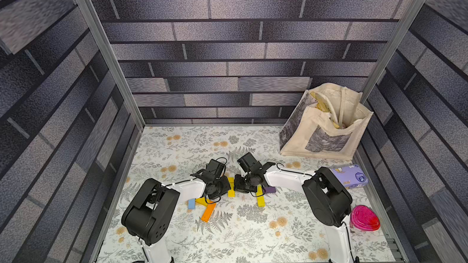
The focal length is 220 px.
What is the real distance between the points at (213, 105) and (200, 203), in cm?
52.9
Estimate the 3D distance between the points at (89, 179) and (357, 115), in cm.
113.3
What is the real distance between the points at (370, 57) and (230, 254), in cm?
103.1
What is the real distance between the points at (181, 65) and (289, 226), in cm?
84.9
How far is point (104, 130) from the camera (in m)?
0.926
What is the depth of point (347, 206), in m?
0.562
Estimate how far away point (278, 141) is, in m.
1.164
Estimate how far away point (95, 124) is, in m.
0.863
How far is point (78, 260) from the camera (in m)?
0.777
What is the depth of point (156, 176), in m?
1.025
